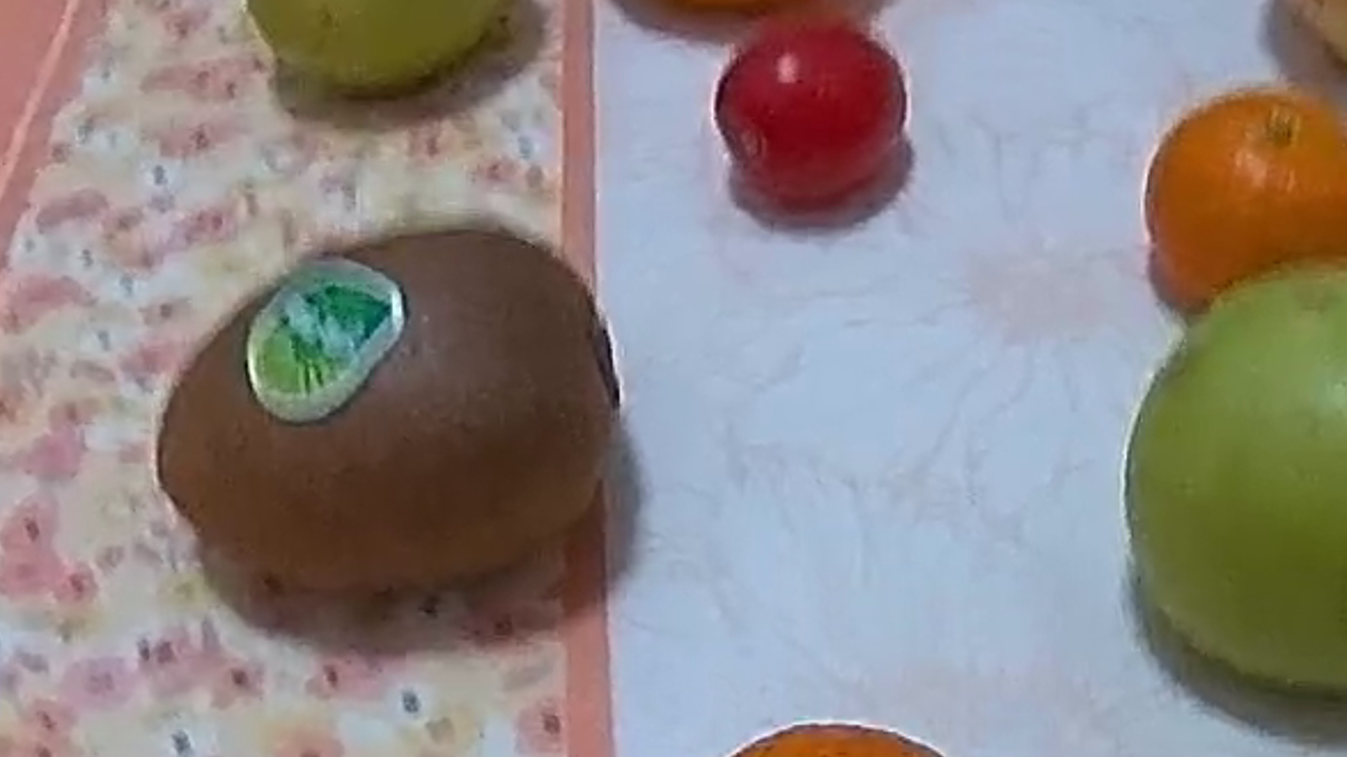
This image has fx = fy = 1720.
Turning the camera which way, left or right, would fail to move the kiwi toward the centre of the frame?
right
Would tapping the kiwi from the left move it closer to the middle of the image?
yes
